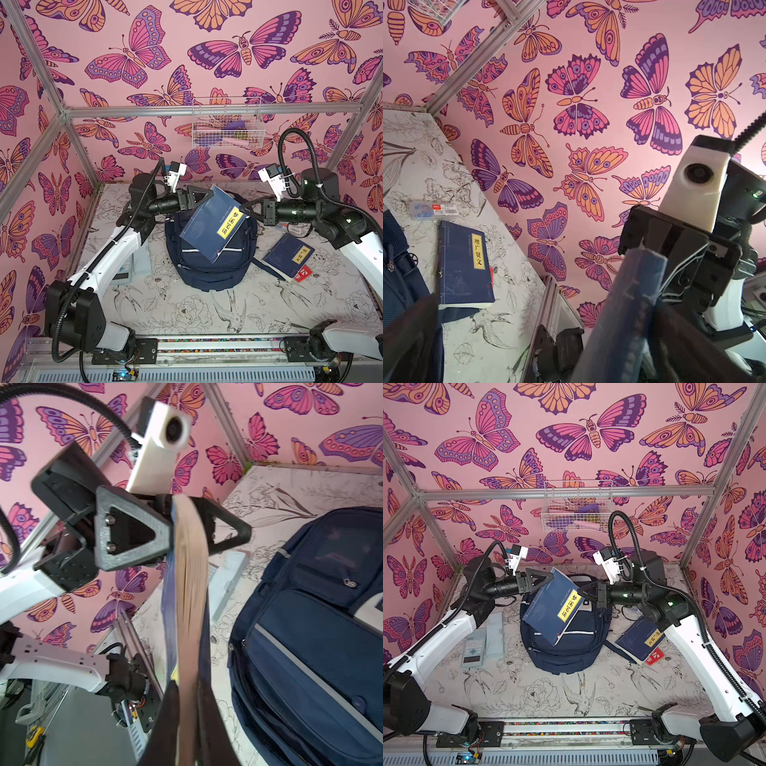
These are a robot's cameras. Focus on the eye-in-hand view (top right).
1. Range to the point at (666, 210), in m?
Roughly 0.246 m
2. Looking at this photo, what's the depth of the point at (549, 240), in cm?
Roughly 80.8 cm
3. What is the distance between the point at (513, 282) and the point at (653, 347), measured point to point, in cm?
Roughly 60.4 cm
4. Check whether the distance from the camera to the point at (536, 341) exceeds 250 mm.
Yes
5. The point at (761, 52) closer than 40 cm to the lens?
No
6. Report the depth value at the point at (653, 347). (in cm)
Roughly 10.2 cm
